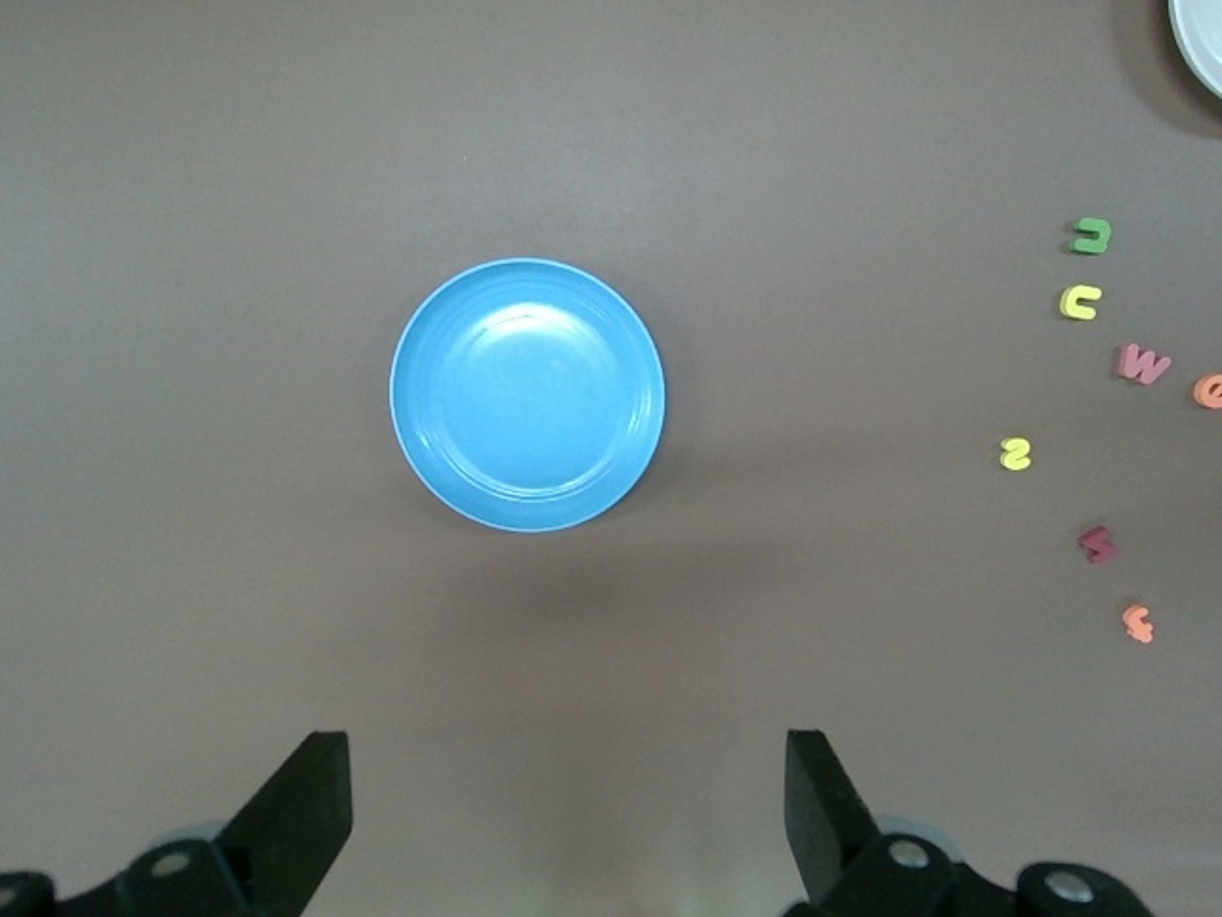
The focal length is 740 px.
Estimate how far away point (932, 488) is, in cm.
57.4
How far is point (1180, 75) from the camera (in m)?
0.515
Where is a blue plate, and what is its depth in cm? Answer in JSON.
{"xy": [527, 390], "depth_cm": 54.6}
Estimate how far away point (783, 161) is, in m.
0.522
